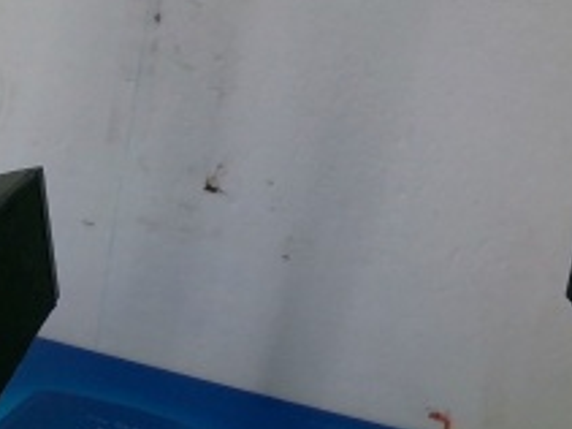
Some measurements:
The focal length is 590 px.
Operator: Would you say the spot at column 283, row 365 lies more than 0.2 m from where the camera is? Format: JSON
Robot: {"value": true}
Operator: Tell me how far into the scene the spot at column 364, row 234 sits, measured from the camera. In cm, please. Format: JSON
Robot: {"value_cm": 25.0}
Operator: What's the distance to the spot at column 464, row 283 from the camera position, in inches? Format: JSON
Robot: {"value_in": 9.8}
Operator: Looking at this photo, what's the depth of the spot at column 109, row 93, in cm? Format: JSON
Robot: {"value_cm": 25.4}
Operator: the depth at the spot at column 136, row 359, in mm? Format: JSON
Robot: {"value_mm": 266}
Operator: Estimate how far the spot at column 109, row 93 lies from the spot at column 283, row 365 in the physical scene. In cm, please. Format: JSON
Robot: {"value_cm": 14.1}
